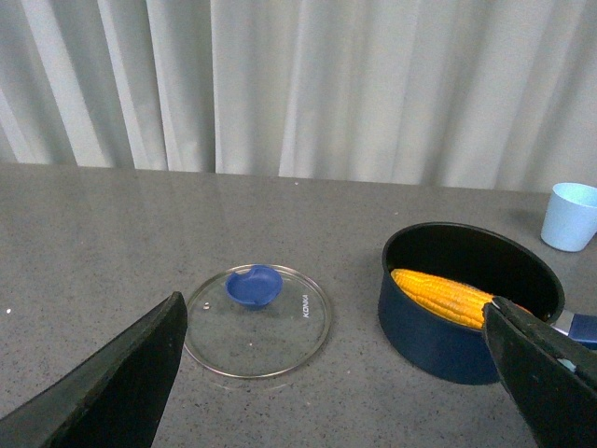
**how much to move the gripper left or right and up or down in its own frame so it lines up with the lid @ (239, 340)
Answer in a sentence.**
The in-plane displacement from the gripper axis to the lid @ (239, 340) amounts to 7.0 centimetres left and 22.6 centimetres down.

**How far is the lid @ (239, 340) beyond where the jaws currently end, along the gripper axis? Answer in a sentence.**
Depth-wise, along the approach, the lid @ (239, 340) lies in front of the fingers by 20.2 centimetres.

